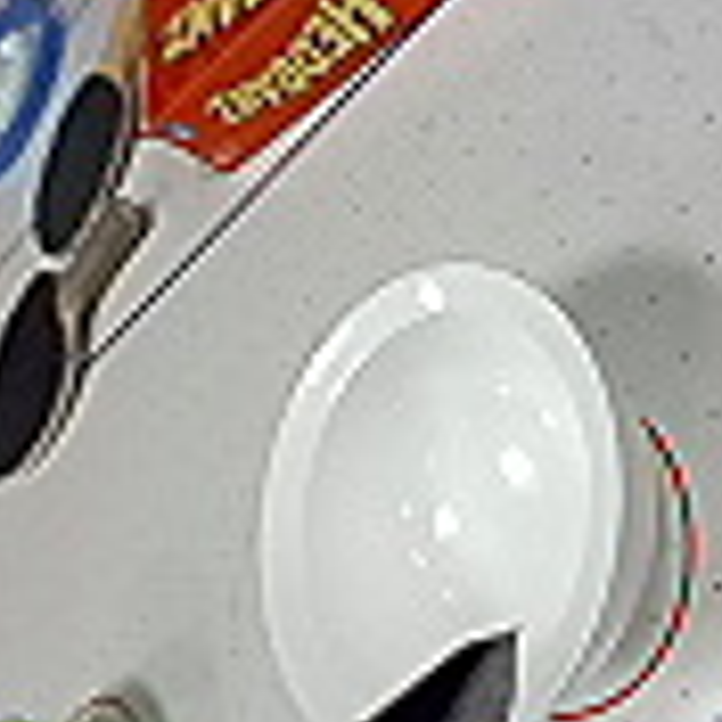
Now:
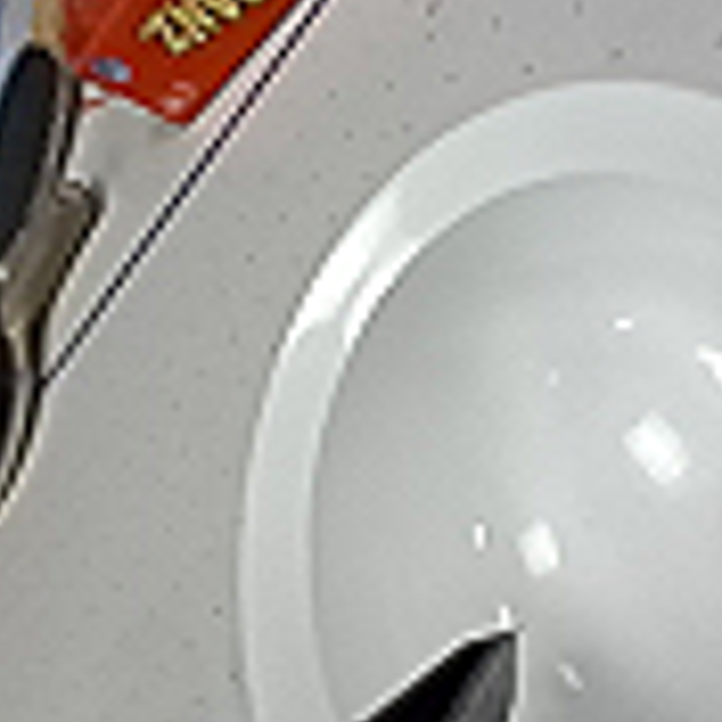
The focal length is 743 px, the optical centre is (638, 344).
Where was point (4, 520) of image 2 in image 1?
[44, 473]
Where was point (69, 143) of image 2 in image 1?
[126, 164]
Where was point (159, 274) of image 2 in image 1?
[196, 290]
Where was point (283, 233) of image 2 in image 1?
[299, 276]
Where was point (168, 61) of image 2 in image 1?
[221, 128]
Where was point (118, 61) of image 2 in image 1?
[183, 124]
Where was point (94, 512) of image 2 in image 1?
[126, 472]
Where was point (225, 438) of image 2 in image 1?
[240, 426]
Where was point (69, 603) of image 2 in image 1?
[99, 541]
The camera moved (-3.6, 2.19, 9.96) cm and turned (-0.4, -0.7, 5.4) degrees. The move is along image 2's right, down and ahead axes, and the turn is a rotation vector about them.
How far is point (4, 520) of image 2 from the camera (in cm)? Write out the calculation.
Same point in image 1: (44, 473)
Lens distortion: small
Without the rotation = (44, 473) rotated by (0.4, 0.7, -5.4) degrees = (74, 521)
Shift in x = 74 - 4 = 70 px
Pixels from centre = 74 - 638 = -564 px
Depth = (focal length * move right - pixels from centre * move ahead) / shift = (743 * (-3.6) - (-564) * 9.96) / 70 = (-2674.8 - (-5617.44)) / 70 = 2942.64 / 70 = 42.0 cm
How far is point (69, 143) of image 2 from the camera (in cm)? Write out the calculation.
Same point in image 1: (126, 164)
Lens distortion: small
Without the rotation = (126, 164) rotated by (0.4, 0.7, -5.4) degrees = (124, 208)
Shift in y = 208 - 143 = 65 px
Pixels from centre = 208 - 344 = -136 px
Depth = (focal length * move down - pixels from centre * move ahead) / shift = (743 * 2.19 - (-136) * 9.96) / 65 = (1627.17 - (-1354.56)) / 65 = 2981.73 / 65 = 45.9 cm
